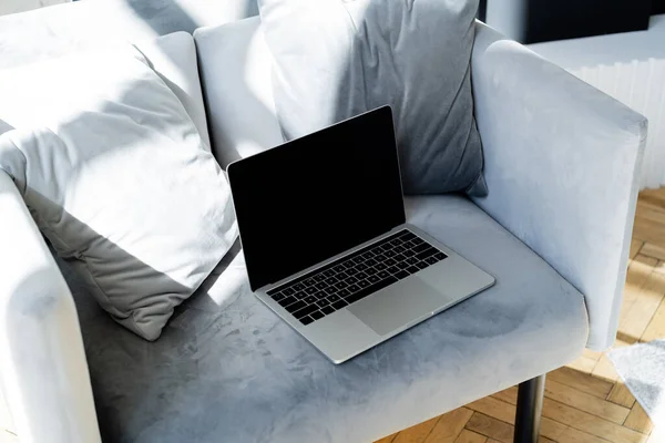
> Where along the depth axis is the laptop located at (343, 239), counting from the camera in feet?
6.6 feet.
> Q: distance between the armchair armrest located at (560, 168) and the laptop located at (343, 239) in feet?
1.2 feet.
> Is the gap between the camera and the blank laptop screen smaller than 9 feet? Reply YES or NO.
YES.
